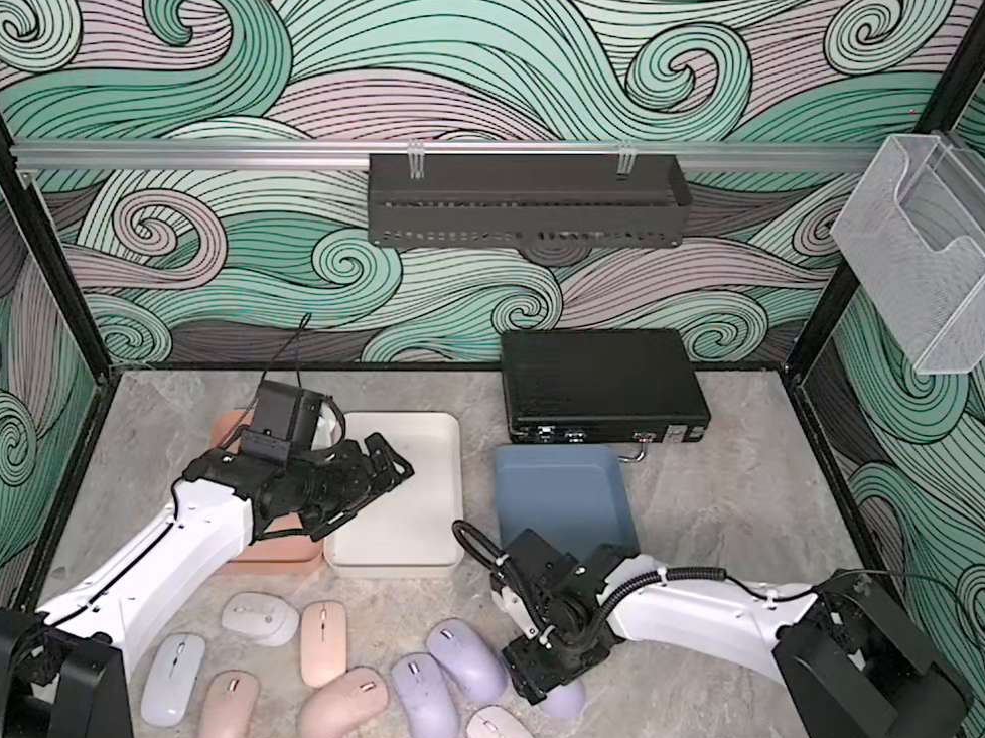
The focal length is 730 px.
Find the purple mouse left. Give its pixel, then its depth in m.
(433, 717), 0.843 m
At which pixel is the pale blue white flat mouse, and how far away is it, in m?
(165, 697), 0.871 m
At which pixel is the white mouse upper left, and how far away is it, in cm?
(265, 619), 91.4 cm
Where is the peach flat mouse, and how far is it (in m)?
(322, 622), 0.920 m
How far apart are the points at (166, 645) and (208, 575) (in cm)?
39.5
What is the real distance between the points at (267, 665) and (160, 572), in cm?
43.7
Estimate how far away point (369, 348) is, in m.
1.257
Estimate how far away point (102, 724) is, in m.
0.440
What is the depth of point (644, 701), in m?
0.878
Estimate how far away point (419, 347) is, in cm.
125.6
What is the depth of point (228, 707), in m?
0.849
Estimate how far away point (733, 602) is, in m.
0.541
